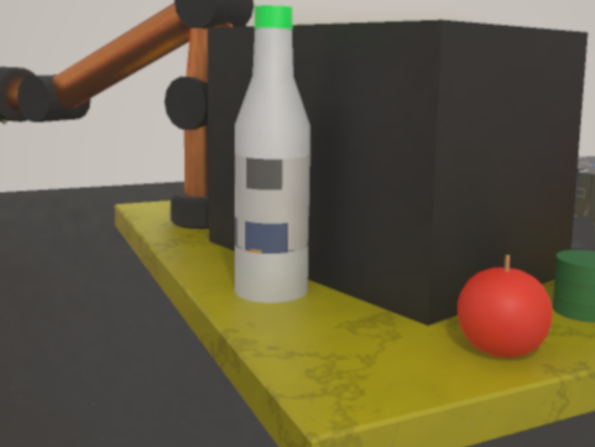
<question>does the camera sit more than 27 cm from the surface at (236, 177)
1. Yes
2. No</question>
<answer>1. Yes</answer>
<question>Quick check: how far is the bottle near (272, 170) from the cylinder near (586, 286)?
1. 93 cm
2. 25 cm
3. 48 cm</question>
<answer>2. 25 cm</answer>
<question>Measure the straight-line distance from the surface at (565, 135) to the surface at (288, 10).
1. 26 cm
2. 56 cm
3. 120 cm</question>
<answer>1. 26 cm</answer>
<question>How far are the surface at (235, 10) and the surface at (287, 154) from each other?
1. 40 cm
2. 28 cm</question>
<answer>2. 28 cm</answer>
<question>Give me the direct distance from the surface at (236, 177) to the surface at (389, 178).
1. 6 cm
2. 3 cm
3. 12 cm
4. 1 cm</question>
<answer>3. 12 cm</answer>
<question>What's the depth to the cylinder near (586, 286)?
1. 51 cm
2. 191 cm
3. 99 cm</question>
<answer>1. 51 cm</answer>
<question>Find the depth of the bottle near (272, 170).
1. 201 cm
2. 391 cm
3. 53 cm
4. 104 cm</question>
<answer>3. 53 cm</answer>
